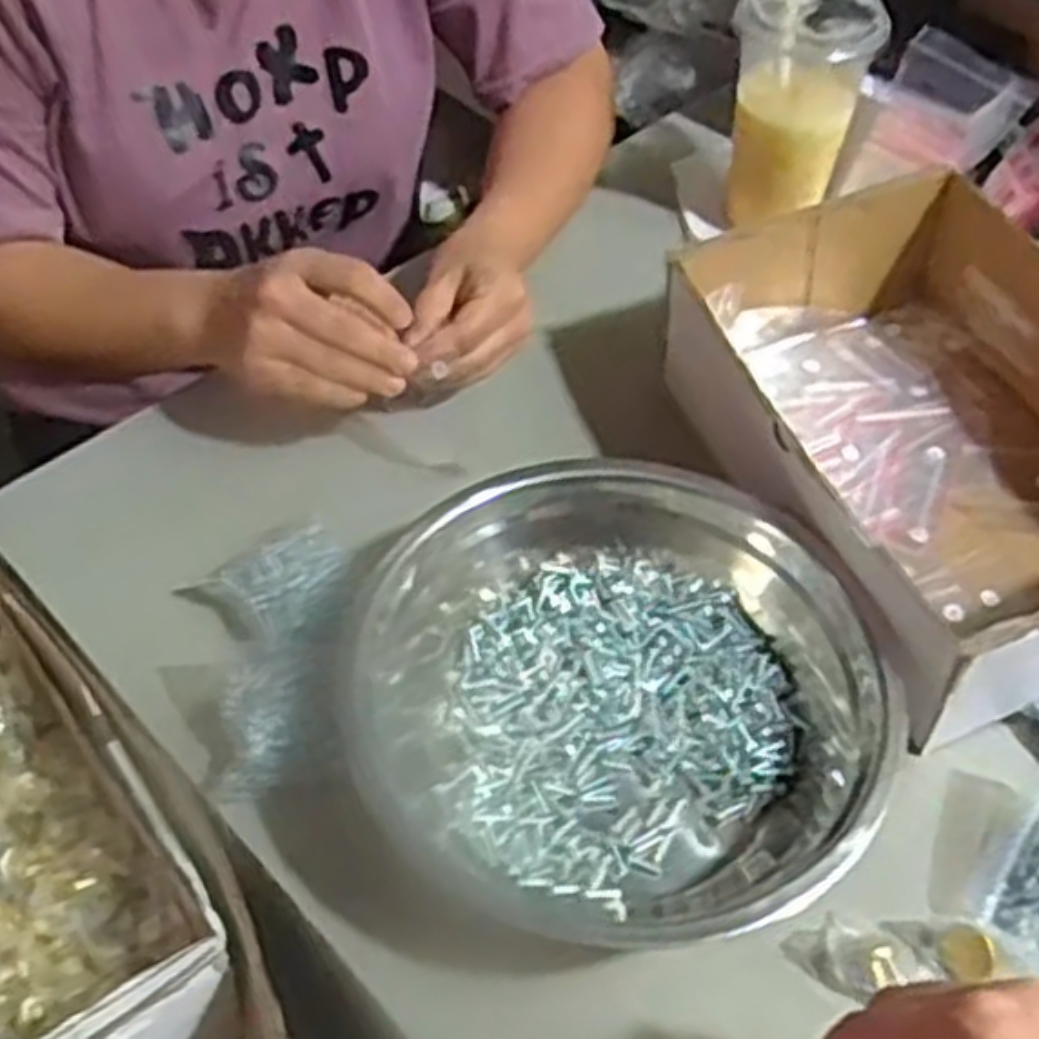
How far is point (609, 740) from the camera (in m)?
0.56
